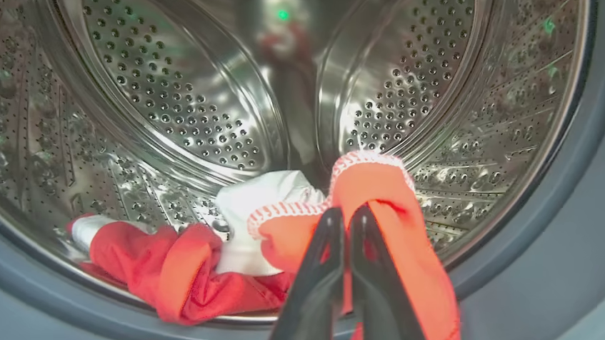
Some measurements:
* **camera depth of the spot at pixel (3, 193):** 23 centimeters
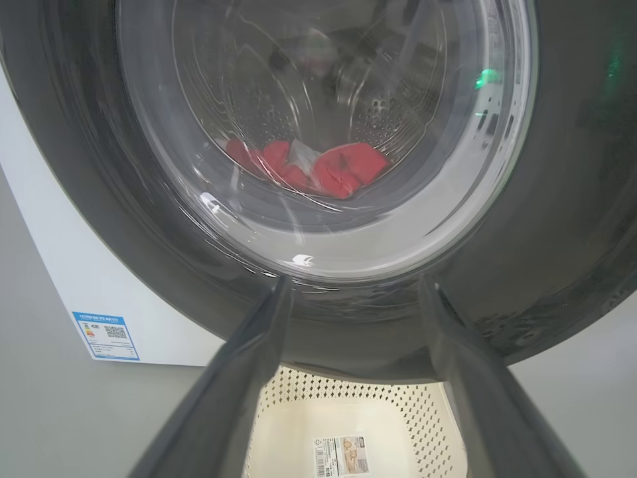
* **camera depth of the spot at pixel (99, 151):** 31 centimeters
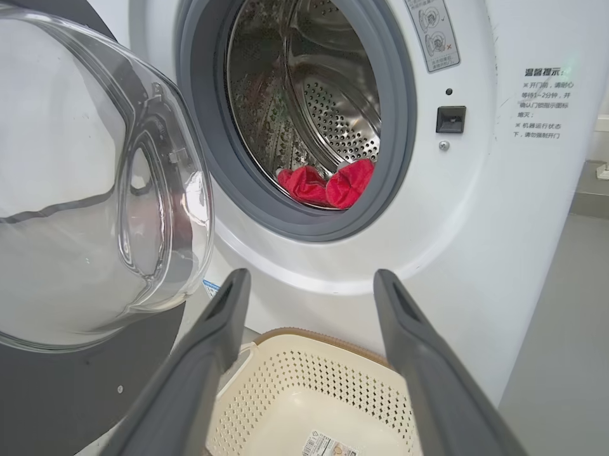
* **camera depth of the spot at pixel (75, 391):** 25 centimeters
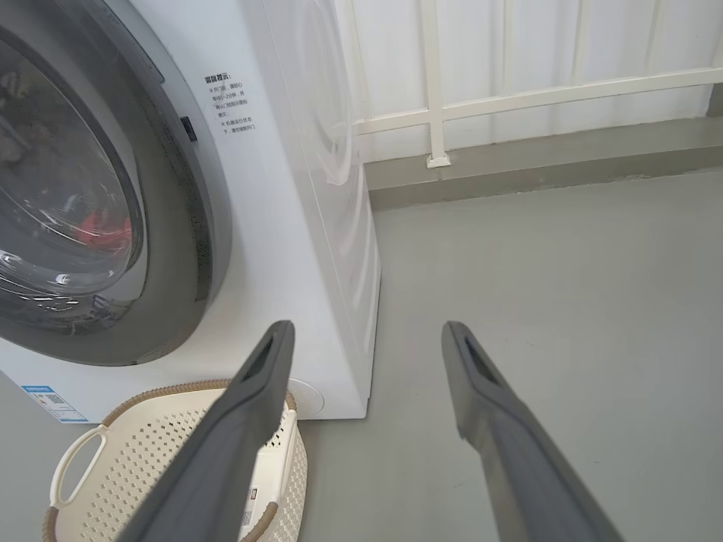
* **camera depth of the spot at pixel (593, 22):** 97 centimeters
